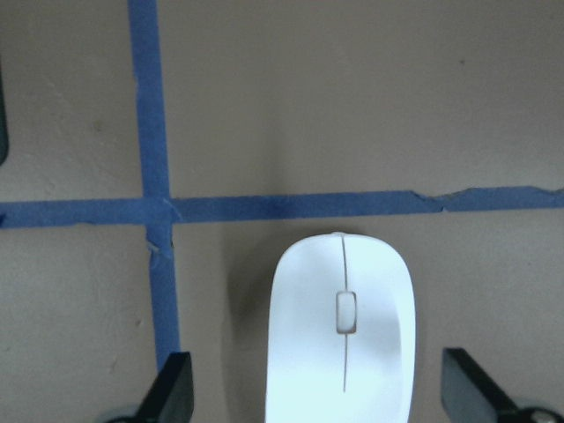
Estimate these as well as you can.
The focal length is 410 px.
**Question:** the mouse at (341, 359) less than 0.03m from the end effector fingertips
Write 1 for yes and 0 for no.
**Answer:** 1

